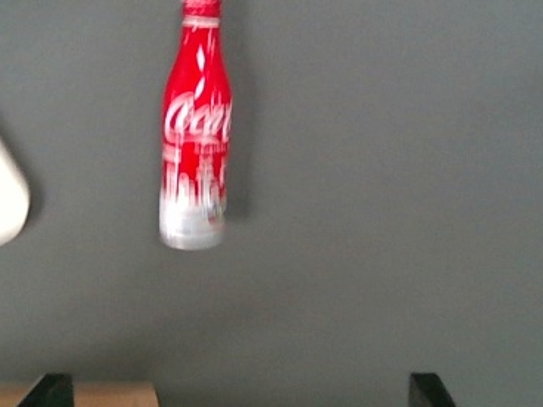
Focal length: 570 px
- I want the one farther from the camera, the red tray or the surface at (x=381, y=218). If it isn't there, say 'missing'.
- missing
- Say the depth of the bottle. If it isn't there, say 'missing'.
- 40.7 cm
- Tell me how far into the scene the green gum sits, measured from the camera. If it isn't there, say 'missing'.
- missing
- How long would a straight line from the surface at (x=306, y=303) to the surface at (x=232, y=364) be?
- 9.2 cm
